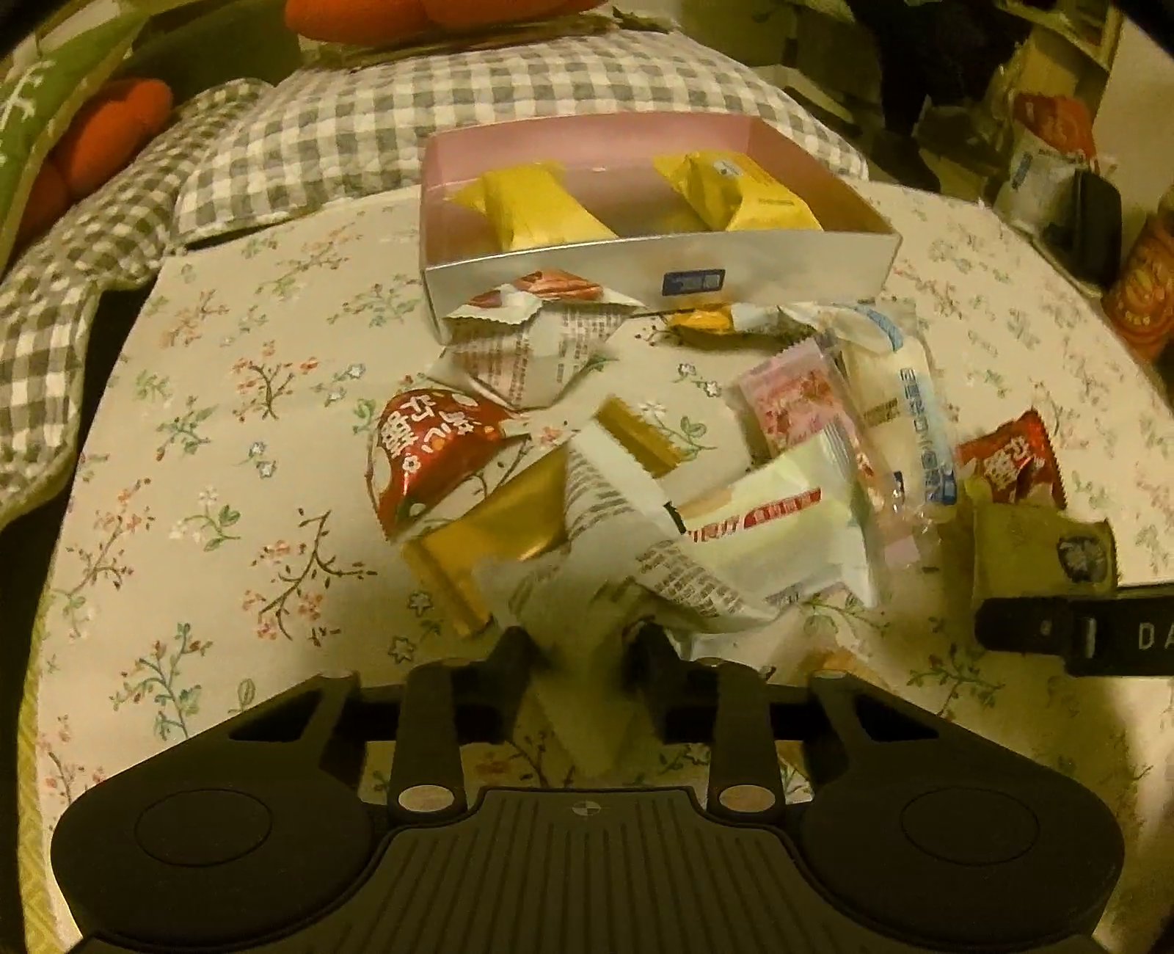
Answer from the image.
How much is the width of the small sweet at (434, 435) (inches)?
1.6 in
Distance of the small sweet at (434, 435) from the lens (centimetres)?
18.6 cm
